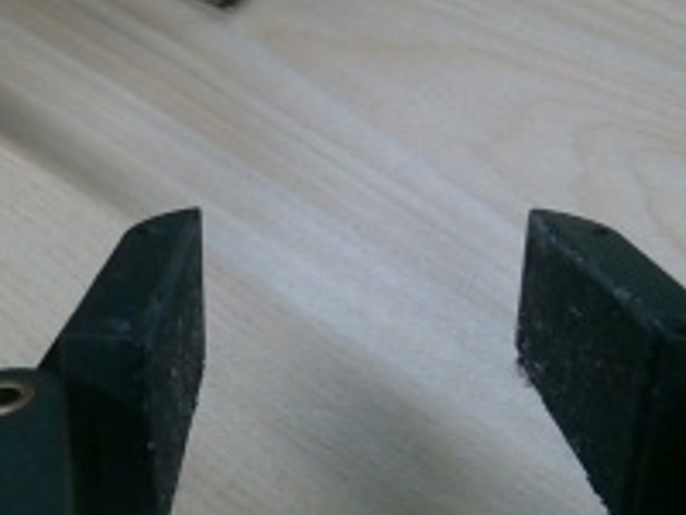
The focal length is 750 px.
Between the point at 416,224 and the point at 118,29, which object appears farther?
the point at 118,29

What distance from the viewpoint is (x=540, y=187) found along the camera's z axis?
158mm

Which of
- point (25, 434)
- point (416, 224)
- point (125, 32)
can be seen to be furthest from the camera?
point (125, 32)

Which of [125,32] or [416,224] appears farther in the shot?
[125,32]

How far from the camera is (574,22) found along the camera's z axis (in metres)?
0.18

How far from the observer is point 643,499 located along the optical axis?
78 mm

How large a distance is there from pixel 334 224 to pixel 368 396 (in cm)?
3.6

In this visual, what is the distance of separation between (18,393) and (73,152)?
10.1 centimetres

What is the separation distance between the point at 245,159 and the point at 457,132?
0.153 ft

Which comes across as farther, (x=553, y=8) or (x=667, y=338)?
(x=553, y=8)

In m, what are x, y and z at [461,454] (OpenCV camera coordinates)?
(0.020, 0.034, 0.132)

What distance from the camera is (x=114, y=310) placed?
73mm

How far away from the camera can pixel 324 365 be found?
0.14 metres

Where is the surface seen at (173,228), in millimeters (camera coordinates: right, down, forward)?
(-22, -4, 93)

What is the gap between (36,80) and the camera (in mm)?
165

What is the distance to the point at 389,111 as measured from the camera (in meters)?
0.17

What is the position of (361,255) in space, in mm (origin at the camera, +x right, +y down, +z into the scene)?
(4, -1, 149)

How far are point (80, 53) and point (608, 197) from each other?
0.401 ft

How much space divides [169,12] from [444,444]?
0.386ft

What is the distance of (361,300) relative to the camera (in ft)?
0.47

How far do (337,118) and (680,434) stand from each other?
106 millimetres

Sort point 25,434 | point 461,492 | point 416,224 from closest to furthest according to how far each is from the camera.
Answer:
point 25,434 < point 461,492 < point 416,224

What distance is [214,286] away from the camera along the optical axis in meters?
0.14
